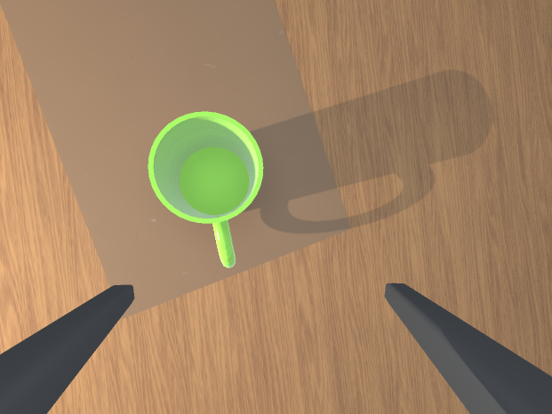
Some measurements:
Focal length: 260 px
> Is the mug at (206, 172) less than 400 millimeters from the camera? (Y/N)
Y.
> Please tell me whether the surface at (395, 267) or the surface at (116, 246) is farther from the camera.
surface at (395, 267)
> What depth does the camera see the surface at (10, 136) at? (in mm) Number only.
216
